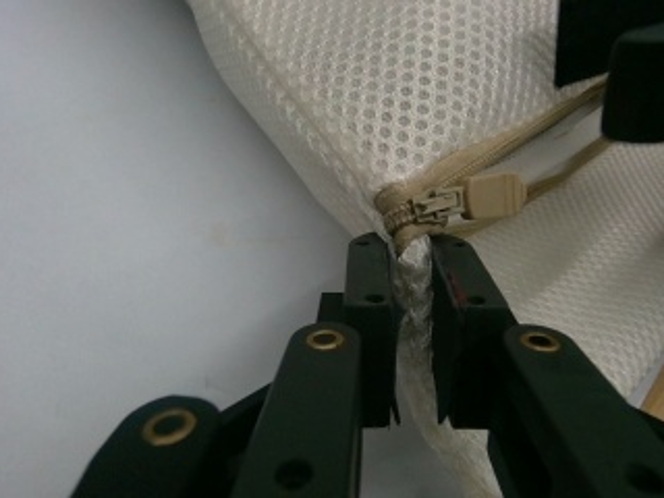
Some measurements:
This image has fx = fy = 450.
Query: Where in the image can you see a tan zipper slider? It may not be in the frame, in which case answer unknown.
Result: (443, 200)
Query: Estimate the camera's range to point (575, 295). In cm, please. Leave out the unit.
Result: 13.4
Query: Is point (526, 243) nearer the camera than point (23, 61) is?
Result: Yes.
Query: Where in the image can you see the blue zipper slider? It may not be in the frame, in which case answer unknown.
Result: unknown
